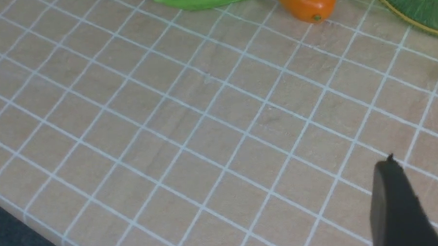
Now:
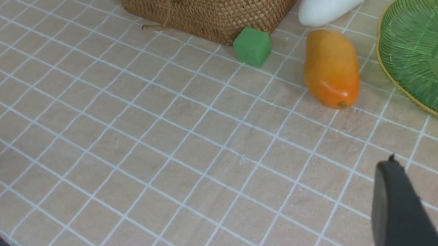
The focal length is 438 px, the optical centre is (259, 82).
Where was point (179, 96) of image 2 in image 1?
[136, 10]
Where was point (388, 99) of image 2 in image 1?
[366, 10]
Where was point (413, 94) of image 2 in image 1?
[393, 4]
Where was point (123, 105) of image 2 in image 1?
[73, 22]
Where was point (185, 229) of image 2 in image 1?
[146, 152]
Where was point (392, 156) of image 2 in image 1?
[368, 71]
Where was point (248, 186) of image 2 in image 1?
[214, 107]
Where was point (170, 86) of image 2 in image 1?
[126, 0]
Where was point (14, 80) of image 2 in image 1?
out of view
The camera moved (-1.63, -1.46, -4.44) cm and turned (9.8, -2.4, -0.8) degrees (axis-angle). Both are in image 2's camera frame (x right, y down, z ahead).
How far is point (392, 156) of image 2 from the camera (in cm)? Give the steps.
Same point in image 1: (368, 71)
Lens distortion: small
Without the rotation = (368, 71) rotated by (-9.8, 2.4, 0.8) degrees = (389, 148)
Disparity in y = 148 − 156 = -8 px, too small to triangulate
Estimated depth ≈ 48.3 cm
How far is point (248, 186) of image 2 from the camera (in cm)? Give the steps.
Same point in image 1: (214, 107)
Lens distortion: small
Without the rotation = (214, 107) rotated by (-9.8, 2.4, 0.8) degrees = (231, 183)
Disparity in x = 231 − 248 = -17 px
Pixels from centre = 231 − 259 = -28 px
Depth = (focal length × move right − pixels from centre × move ahead) ÷ disparity = (438 × (-1.63) − (-28) × (-4.44)) ÷ (-17) = (-713.94 − 124.32) ÷ (-17) = -838.26 ÷ (-17) = 49.3 cm
